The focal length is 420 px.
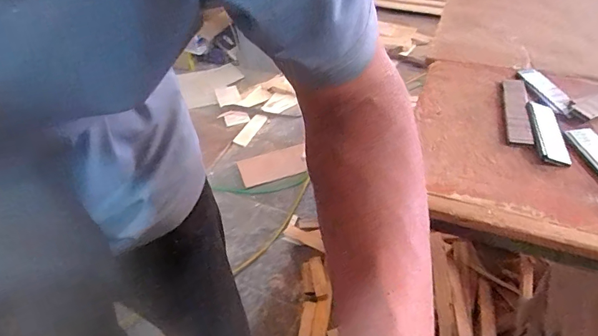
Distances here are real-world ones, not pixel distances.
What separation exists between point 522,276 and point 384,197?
920mm

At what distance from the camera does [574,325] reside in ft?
1.737

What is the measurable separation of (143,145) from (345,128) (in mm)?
238

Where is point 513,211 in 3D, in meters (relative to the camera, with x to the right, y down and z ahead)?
(0.189, 0.038, 0.371)

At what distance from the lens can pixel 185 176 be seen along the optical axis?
48.9 centimetres

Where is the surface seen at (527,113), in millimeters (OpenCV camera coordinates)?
(252, -60, 466)

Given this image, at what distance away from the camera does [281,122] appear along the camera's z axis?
182.4 cm

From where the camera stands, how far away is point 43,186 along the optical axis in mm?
678

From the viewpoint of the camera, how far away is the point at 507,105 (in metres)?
0.477

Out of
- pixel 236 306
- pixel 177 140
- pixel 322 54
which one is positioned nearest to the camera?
pixel 322 54

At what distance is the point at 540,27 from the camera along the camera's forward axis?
756mm

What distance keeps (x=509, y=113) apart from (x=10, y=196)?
0.720 meters

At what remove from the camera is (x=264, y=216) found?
4.796ft

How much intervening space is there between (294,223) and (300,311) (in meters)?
0.303

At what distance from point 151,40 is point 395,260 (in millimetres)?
184

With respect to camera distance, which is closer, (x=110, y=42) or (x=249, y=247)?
(x=110, y=42)

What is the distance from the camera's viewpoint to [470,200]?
1.255 feet

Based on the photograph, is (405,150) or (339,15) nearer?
(339,15)

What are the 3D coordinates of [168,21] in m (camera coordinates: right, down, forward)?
(-0.070, -0.079, 0.227)

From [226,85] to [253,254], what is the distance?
89.9 centimetres

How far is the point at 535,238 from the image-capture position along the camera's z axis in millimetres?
357

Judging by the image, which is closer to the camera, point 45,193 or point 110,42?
point 110,42

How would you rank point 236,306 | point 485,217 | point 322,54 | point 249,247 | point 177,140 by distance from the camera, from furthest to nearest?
point 249,247 > point 236,306 > point 177,140 > point 485,217 > point 322,54
